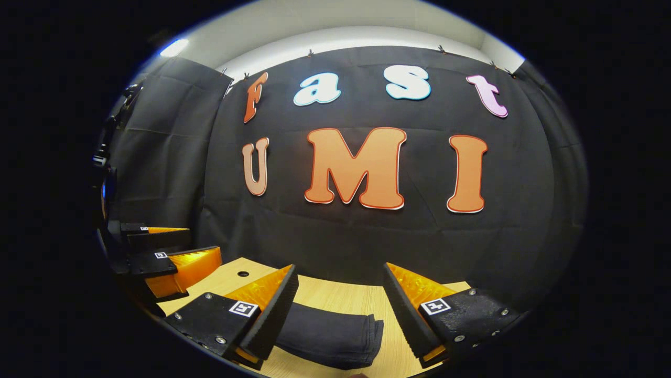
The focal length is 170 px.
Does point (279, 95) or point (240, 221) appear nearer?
point (279, 95)

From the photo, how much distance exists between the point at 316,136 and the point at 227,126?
582 millimetres

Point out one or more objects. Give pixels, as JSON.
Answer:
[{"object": "jeans", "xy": [331, 336]}]

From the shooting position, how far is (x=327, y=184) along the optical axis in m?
0.590

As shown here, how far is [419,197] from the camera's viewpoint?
501 mm

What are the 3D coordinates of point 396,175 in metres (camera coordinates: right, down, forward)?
(0.194, -0.069, 0.515)

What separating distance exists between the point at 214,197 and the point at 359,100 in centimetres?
90.2

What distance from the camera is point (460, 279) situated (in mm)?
486

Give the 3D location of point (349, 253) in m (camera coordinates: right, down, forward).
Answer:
(0.049, 0.256, 0.597)

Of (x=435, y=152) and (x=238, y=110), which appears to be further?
(x=238, y=110)

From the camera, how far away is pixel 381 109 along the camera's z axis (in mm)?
514

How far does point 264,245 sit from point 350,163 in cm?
58.5

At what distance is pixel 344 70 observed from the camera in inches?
21.41

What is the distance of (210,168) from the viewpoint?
0.768 meters

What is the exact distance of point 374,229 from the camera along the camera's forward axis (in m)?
0.559

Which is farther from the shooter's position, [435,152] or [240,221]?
[240,221]

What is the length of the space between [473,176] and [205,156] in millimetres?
1271

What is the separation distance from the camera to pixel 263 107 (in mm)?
680
